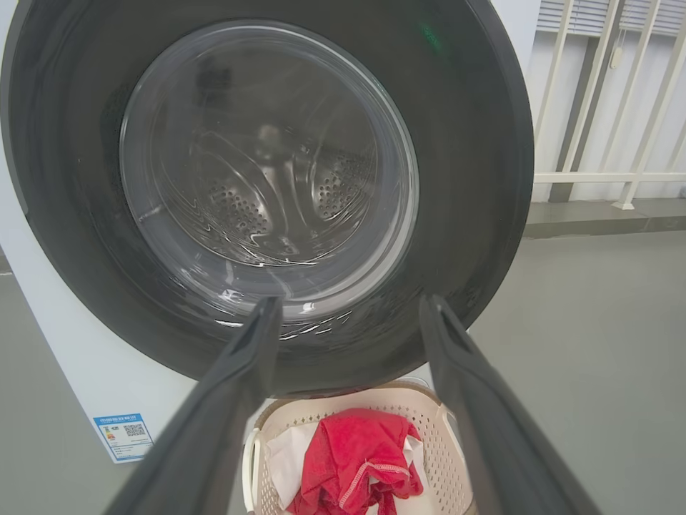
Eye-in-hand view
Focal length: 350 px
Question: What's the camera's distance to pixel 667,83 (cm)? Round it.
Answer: 131 cm

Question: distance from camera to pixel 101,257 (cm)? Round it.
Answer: 36 cm

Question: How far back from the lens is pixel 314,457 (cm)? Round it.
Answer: 46 cm

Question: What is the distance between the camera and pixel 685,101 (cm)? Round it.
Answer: 140 cm

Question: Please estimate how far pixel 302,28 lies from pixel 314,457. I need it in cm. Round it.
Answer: 50 cm

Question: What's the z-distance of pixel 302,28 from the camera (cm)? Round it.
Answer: 30 cm

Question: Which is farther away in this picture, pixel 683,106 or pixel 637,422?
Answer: pixel 683,106

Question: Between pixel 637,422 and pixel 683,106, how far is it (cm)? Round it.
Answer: 155 cm

